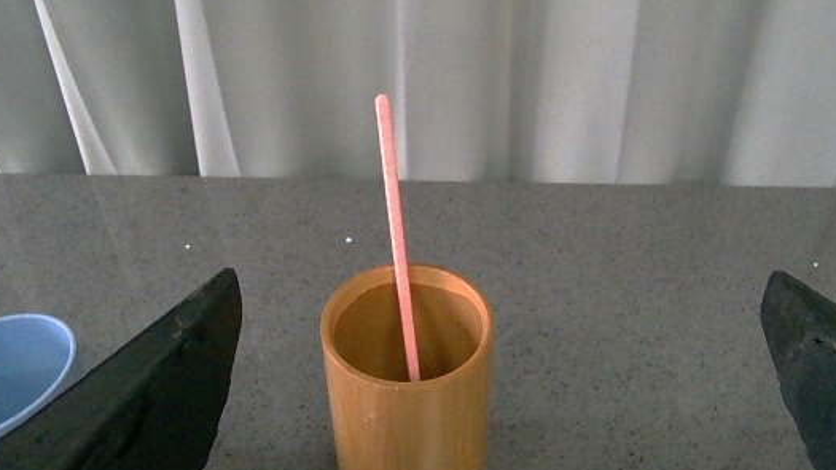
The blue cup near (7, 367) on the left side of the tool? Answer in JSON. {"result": true}
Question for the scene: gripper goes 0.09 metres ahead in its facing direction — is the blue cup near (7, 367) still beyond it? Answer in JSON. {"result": true}
